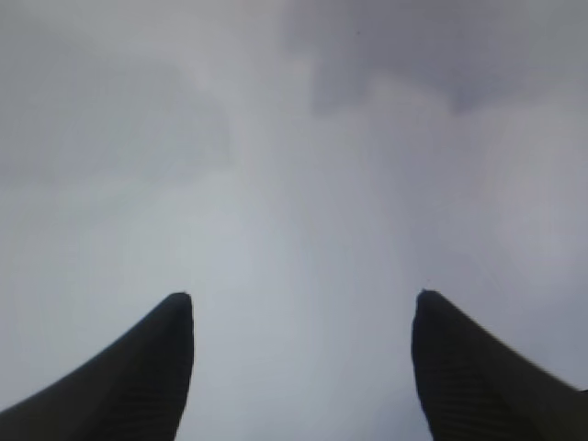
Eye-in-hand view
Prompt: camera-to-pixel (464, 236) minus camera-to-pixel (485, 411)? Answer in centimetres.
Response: ~16.6 centimetres

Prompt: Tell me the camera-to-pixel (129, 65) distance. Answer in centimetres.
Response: ~22.4 centimetres

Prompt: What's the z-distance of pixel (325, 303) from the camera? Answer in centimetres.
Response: ~25.5 centimetres

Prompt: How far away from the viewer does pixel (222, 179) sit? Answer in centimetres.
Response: ~23.8 centimetres

